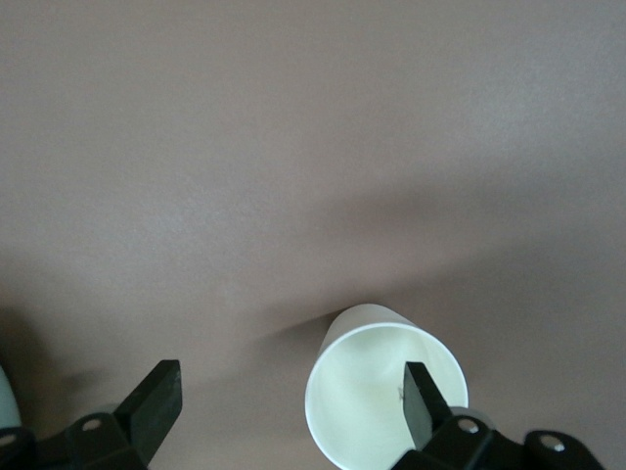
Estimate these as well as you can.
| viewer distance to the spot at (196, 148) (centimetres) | 25.1 |
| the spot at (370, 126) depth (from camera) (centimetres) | 24.8 |
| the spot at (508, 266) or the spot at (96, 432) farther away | spot at (508, 266) |
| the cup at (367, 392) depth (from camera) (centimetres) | 24.6 |
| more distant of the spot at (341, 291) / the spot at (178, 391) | spot at (341, 291) |
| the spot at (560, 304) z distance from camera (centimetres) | 25.3 |
